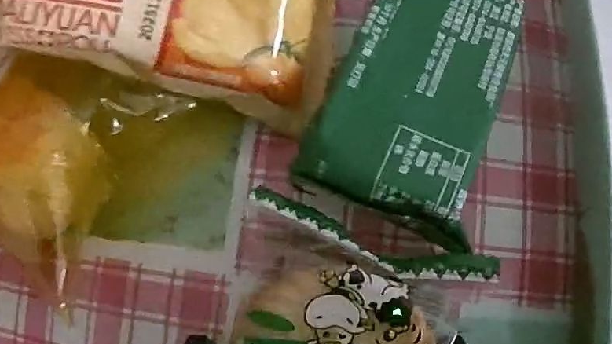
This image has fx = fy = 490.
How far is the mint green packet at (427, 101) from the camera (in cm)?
12.2
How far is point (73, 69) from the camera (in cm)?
10.9
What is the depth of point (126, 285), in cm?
13.1
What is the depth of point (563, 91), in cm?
14.0
